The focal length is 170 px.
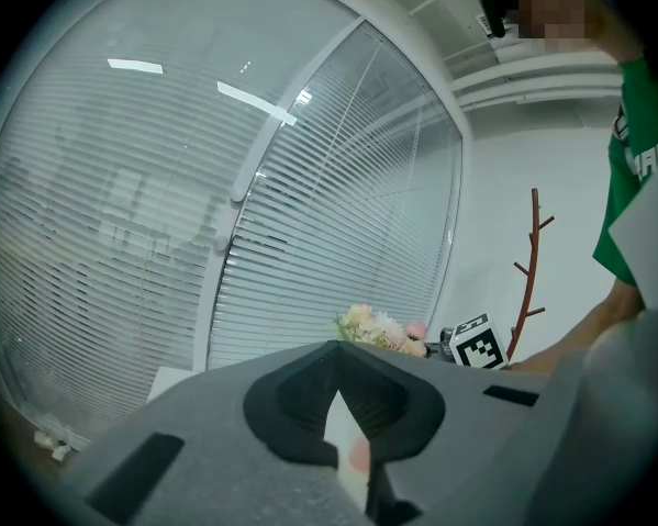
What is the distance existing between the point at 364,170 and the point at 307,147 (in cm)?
21.0

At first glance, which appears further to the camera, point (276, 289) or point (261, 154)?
point (276, 289)

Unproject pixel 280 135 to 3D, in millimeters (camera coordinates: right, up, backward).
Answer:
(-129, 332, -361)

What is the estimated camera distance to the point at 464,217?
35.74 inches

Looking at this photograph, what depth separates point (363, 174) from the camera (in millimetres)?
509

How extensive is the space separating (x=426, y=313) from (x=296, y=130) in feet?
3.558

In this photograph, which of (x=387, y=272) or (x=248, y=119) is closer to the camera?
(x=248, y=119)

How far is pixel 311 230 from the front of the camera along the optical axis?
450 mm

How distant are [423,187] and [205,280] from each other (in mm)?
924

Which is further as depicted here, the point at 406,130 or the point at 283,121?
the point at 406,130

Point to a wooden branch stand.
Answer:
[531, 271]

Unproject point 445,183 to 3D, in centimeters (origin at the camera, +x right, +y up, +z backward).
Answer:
(71.8, 49.3, -83.4)

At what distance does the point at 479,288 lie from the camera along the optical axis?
80.4cm

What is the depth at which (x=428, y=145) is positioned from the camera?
2.295 feet

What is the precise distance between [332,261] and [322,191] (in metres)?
0.209

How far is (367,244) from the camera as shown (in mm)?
563

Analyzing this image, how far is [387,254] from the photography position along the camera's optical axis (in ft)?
2.046

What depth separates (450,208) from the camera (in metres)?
0.892
